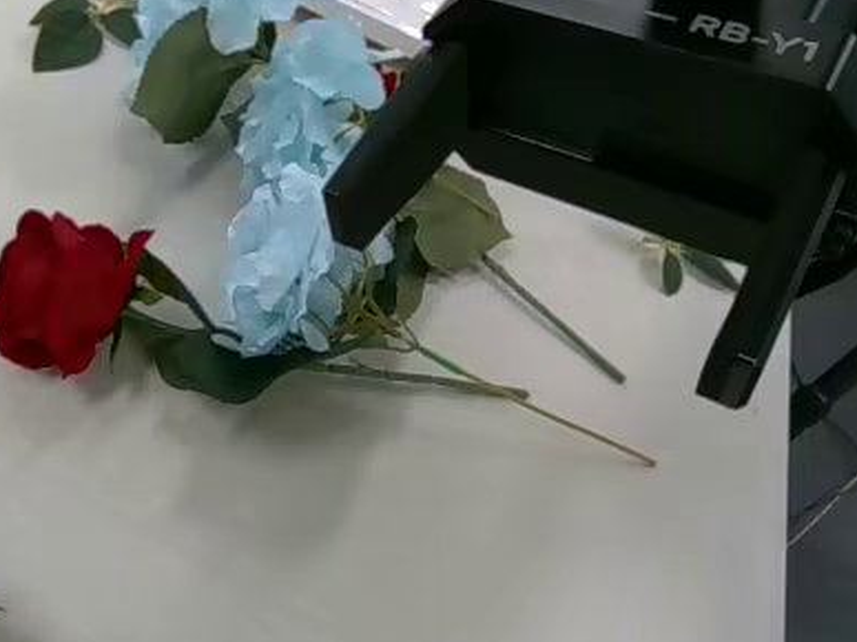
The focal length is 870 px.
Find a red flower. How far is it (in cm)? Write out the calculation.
Position in the image: (56, 291)
Edges: (40, 368), (81, 226)
Apparent size = sqrt((81 - 40)**2 + (368 - 226)**2) = 148 px
Real size ~ 7.6 cm
Distance from the camera = focal length * real size / apparent size = 870 * 7.6 / 148 = 44.7 cm
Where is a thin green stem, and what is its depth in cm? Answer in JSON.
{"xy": [499, 271], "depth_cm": 61.8}
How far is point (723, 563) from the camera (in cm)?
49.7
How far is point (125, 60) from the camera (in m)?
0.662
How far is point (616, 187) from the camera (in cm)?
22.8
